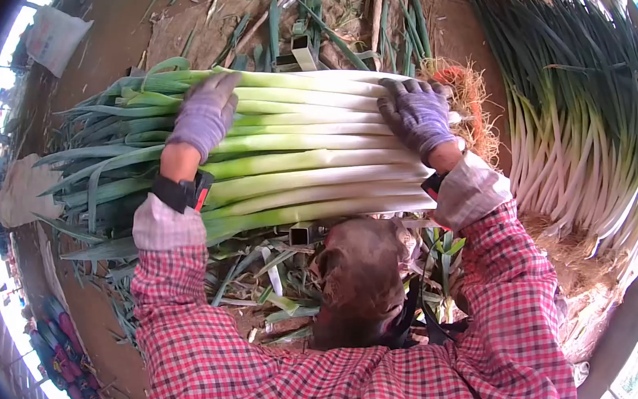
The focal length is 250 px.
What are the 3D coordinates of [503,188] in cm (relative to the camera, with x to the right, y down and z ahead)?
(22.8, -1.5, 24.0)

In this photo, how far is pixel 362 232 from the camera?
30.6cm

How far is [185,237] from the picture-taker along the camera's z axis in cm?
24.7

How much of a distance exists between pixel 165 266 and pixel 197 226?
61mm

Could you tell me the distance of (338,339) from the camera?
334 millimetres

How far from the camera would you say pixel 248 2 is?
73.9cm

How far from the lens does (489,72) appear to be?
2.059 ft

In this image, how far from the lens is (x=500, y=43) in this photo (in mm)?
585

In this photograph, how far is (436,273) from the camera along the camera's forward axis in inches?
27.22

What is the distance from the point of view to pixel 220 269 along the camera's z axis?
2.661 feet

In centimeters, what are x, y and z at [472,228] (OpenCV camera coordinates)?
(18.2, 3.3, 24.8)

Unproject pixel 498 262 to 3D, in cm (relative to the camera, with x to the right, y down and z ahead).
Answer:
(19.7, 6.9, 21.0)

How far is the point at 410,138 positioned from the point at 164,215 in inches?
13.01

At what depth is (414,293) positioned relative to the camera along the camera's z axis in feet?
1.62
